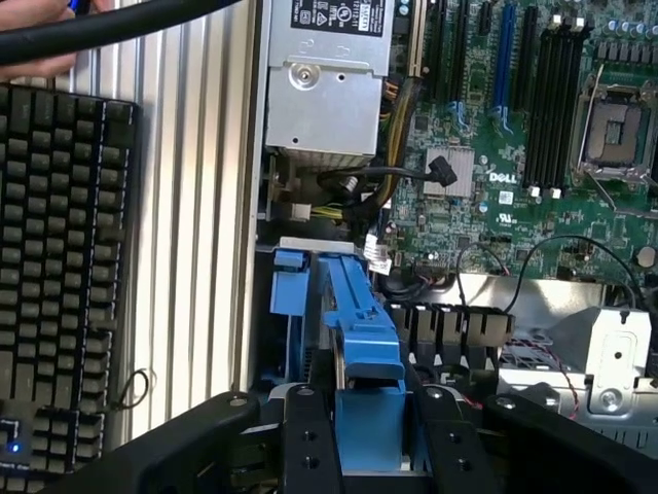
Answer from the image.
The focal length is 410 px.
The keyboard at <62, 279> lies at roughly 36.9 centimetres from the camera.
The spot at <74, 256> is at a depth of 36.1 centimetres.
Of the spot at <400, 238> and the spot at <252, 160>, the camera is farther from the spot at <400, 238>.
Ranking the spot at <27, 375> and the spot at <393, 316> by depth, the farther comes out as the spot at <27, 375>.
